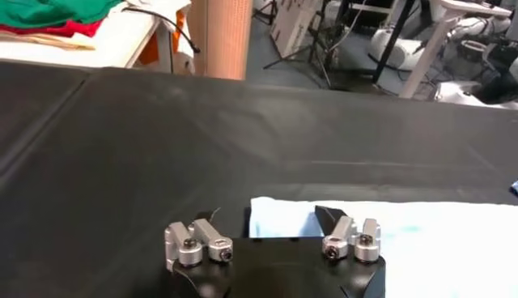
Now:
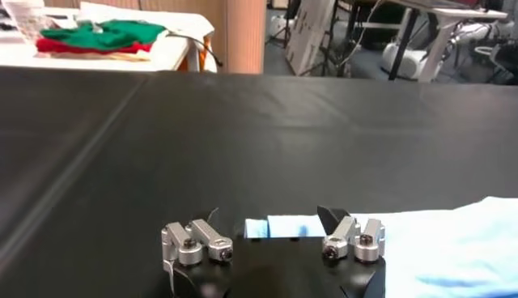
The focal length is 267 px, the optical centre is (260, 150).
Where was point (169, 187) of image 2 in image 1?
out of view
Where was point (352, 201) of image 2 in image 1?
out of view
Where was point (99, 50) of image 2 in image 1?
[11, 28]
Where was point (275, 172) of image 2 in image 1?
out of view
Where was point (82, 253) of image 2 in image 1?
out of view
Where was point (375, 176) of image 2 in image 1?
out of view
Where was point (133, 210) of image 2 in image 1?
out of view
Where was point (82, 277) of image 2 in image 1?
out of view
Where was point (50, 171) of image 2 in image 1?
out of view
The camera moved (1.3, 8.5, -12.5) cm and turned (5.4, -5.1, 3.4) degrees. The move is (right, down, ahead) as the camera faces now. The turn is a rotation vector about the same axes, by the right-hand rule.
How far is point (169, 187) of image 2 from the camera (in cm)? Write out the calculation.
In image 1: out of view, so can't triangulate
Depth ≈ 26.2 cm
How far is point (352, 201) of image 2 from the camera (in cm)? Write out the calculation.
In image 1: out of view, so can't triangulate
Depth ≈ 26.1 cm
